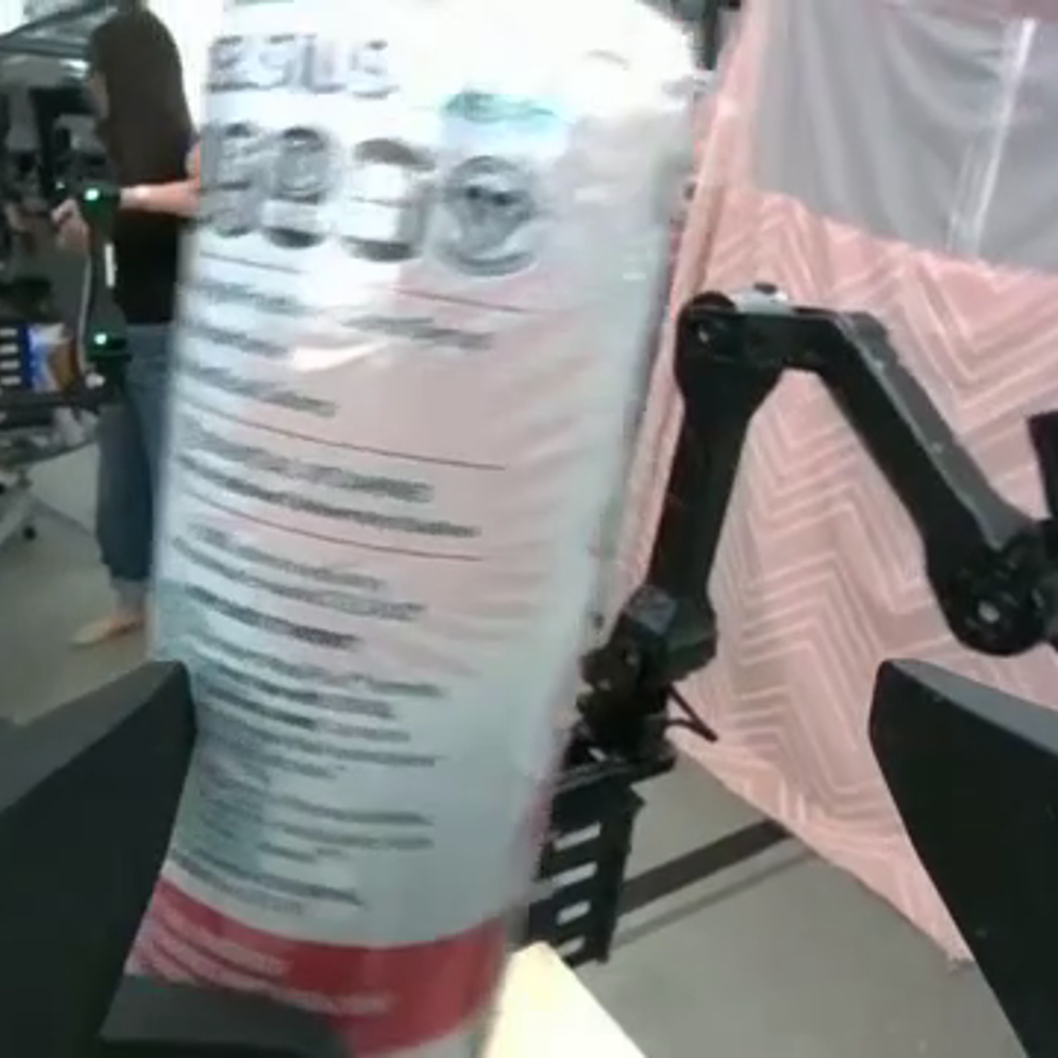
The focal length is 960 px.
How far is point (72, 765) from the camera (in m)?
0.080
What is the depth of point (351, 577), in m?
0.104
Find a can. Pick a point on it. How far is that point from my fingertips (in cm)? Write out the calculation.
Where the fingertips would meet: at (533, 706), depth ~ 11.0 cm
Can: at (409, 504), depth ~ 10.2 cm
Ahead = object depth - fingertip depth = 10.2 - 11.0 = -0.8 cm
Right of the fingertips ~ -1.4 cm
Down from the fingertips ~ -2.3 cm
Straight-line distance = sqrt(ahead**2 + right**2 + down**2) = sqrt((-0.8)**2 + (-1.4)**2 + (-2.3)**2) = 2.8 cm
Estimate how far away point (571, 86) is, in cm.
9.5
